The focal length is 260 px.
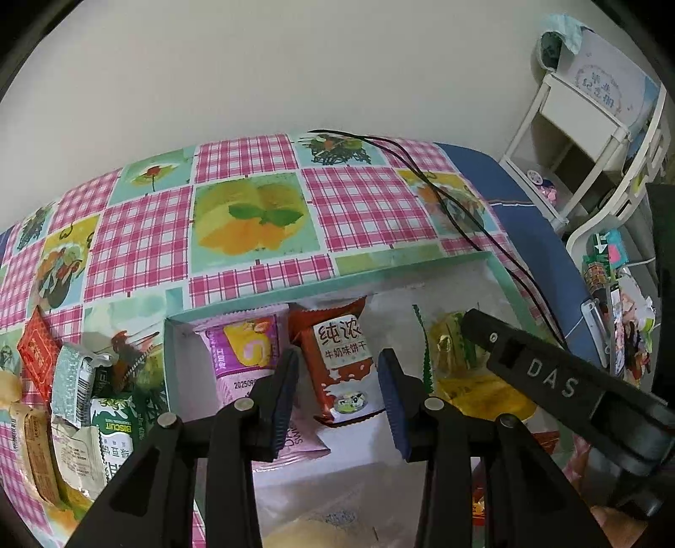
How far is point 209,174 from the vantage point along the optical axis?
25.1 centimetres

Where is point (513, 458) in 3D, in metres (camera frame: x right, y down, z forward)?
(0.050, 0.048, 0.049)

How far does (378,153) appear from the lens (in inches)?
12.71

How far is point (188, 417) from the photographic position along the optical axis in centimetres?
13.4

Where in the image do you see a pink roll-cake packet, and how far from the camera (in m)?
(249,354), 0.135 m

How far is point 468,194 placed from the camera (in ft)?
1.051

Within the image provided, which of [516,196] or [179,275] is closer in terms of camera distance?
[179,275]

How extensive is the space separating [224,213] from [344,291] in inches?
5.55

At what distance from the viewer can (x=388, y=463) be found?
0.146 m

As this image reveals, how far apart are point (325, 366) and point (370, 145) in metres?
0.316

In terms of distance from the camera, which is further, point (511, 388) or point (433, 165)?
point (433, 165)

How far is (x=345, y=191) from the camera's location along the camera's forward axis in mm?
267

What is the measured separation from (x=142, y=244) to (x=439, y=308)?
0.282 meters

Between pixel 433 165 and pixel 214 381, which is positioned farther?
pixel 433 165

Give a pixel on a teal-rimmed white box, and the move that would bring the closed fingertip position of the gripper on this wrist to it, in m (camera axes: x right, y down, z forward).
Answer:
[380, 274], offset (0.034, -0.046, 0.065)

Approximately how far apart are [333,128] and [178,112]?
0.228 meters

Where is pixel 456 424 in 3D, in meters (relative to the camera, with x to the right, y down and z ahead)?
(0.037, 0.042, 0.066)

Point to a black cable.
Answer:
(426,178)

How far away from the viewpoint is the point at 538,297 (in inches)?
9.87

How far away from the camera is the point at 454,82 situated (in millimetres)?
303

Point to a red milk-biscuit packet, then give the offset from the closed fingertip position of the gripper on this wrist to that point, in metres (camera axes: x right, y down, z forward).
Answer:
(342, 358), offset (0.004, 0.008, 0.026)
